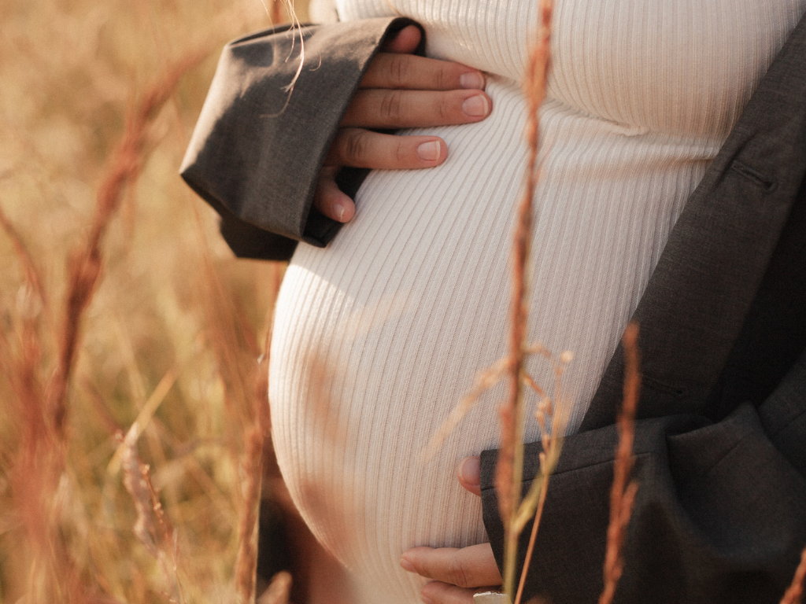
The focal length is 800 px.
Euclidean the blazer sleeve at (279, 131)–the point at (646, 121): 17.1 cm
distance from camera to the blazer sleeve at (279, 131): 38.8 cm
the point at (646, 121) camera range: 34.8 cm
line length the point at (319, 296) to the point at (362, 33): 12.9 cm
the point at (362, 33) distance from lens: 38.6 cm
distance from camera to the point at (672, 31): 32.9 cm
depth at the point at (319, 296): 38.7 cm
